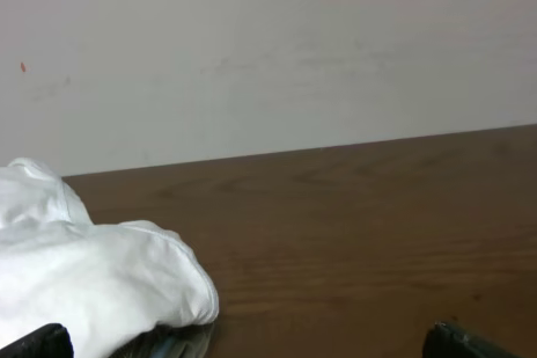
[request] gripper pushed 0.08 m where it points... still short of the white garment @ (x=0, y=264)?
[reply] yes
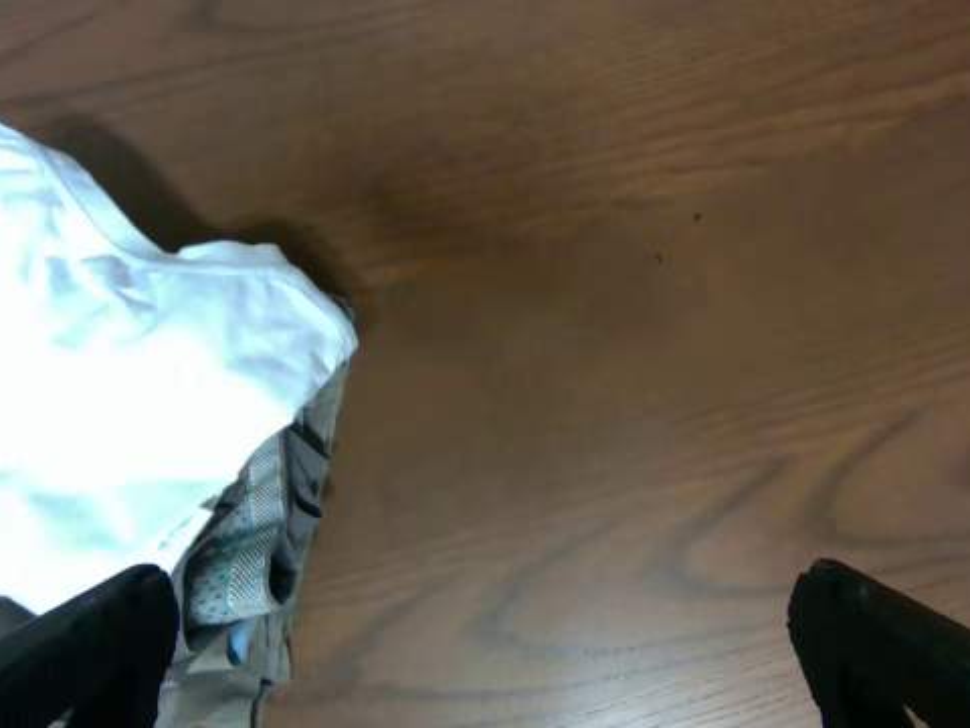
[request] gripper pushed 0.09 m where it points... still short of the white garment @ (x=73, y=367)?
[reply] yes
